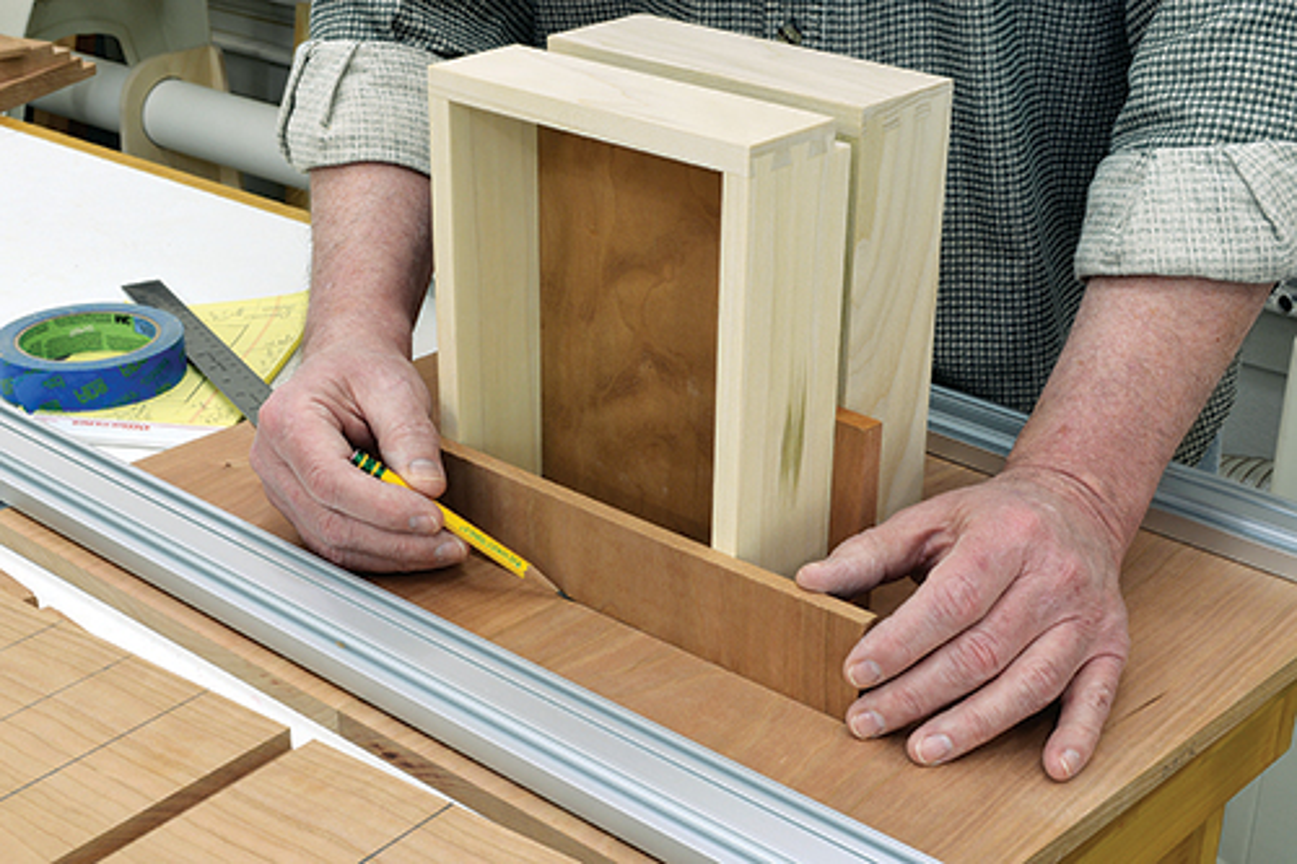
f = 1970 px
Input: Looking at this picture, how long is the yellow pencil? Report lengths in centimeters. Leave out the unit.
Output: 13.0
